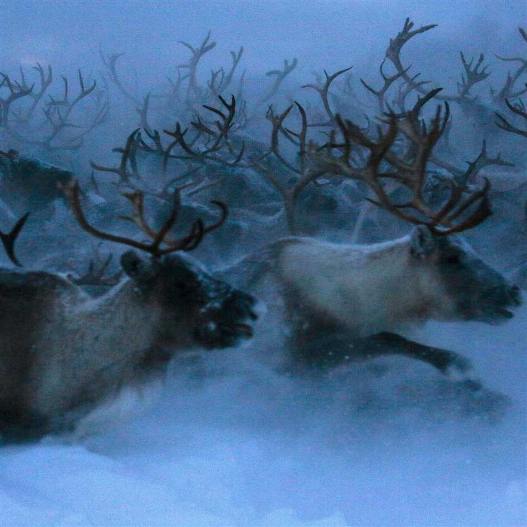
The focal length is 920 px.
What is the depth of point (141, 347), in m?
2.497
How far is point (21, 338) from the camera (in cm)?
256.8
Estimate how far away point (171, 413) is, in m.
2.584
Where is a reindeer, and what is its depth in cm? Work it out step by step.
Location: (379, 273)
Edges: (277, 346), (487, 182)
Size in pixels = sqrt((487 - 277)**2 + (346 - 182)**2) = 266 px
Physical size ~ 80.0 cm
Depth = focal length * physical size / size in pixels = 920 * 80.0 / 266 = 276.7 cm
